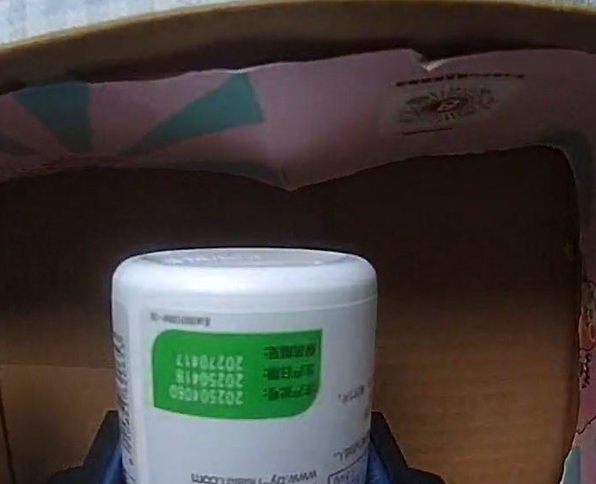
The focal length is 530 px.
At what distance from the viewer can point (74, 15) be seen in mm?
178

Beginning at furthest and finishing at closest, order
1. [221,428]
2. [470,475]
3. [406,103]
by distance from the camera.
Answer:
[470,475] → [406,103] → [221,428]

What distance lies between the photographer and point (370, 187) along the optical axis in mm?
165

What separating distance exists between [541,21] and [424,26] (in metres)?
0.020

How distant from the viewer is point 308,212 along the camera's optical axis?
0.168m

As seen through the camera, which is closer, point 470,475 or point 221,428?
point 221,428

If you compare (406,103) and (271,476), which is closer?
(271,476)

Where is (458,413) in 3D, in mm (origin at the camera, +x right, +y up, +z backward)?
(55, -56, -166)

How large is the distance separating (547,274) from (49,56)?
15.5 cm

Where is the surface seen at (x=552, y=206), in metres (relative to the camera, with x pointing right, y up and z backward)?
(0.084, 0.013, -0.161)

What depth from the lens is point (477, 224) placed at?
163mm

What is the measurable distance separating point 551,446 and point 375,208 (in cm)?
10.4

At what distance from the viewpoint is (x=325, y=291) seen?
8.0 centimetres

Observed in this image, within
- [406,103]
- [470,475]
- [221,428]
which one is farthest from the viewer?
[470,475]

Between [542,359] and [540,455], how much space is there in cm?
3.5

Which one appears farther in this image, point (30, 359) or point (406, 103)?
point (30, 359)

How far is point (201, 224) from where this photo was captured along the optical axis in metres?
0.171

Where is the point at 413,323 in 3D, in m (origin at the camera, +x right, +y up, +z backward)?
(0.037, -0.026, -0.167)

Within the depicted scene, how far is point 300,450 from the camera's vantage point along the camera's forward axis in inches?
3.10

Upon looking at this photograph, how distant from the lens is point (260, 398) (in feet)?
0.251

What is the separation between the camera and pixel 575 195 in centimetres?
16.0

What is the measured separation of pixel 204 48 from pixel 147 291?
4.0cm

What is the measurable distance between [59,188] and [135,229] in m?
0.033
